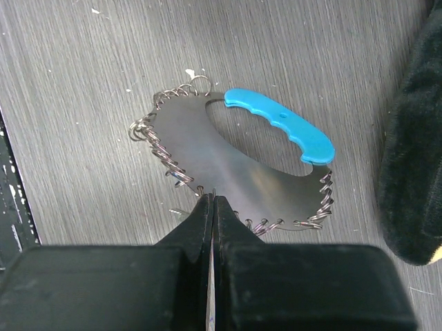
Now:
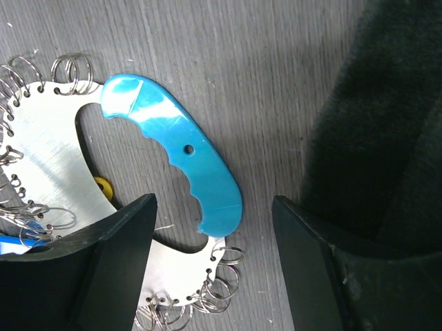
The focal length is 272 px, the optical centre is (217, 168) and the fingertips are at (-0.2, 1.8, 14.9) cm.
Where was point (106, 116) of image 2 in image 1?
[227, 106]
